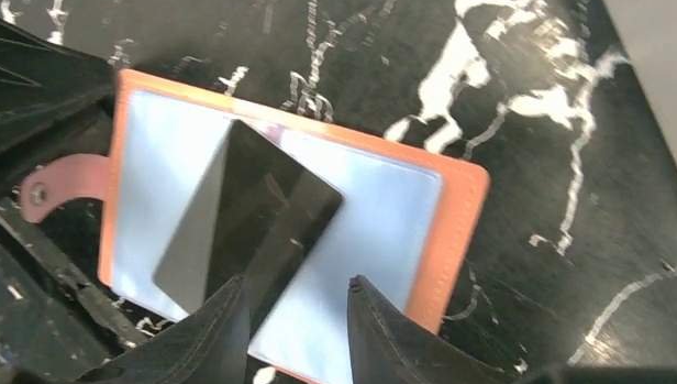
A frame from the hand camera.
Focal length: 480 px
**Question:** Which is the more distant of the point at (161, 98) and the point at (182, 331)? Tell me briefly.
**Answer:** The point at (161, 98) is deeper.

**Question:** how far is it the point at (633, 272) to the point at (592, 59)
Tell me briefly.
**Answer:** They're about 66 mm apart.

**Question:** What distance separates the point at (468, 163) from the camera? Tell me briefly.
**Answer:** Maybe 163 mm.

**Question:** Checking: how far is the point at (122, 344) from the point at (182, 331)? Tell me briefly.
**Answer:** Straight line: 191 mm.

